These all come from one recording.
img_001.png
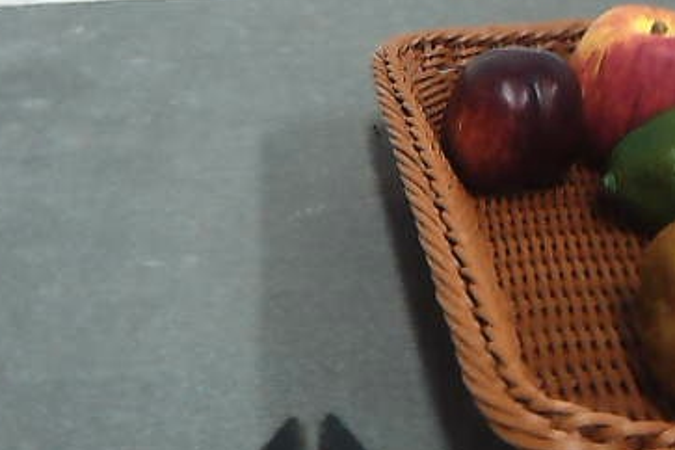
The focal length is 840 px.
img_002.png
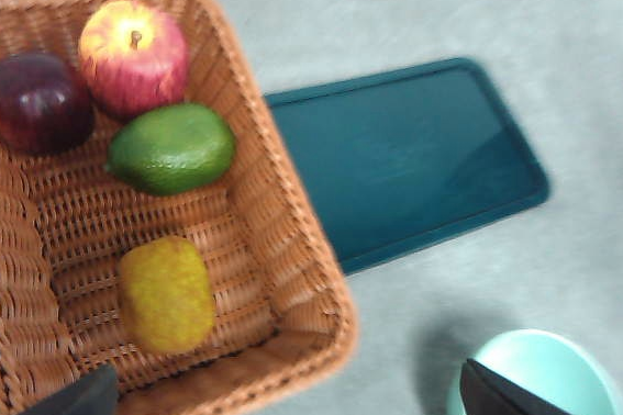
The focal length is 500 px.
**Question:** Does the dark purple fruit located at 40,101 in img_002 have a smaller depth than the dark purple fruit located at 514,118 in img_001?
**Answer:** Yes.

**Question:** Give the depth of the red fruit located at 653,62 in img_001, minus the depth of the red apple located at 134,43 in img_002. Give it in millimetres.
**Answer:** 49

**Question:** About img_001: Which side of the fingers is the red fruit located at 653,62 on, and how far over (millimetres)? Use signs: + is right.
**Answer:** 145

